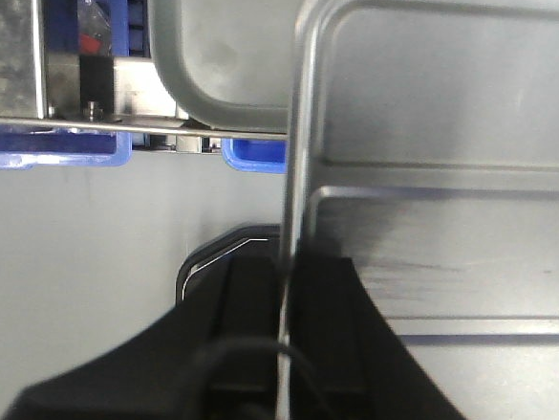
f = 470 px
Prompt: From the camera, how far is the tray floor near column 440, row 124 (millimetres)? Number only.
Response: 126

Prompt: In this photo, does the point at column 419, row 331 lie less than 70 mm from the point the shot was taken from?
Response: no

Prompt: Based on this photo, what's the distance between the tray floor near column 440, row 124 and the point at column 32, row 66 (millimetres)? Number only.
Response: 187

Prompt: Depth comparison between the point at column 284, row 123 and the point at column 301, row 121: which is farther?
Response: point at column 284, row 123

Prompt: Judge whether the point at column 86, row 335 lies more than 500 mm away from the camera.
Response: yes

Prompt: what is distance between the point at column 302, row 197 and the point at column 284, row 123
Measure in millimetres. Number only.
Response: 123

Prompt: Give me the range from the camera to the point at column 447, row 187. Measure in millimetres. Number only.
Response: 133

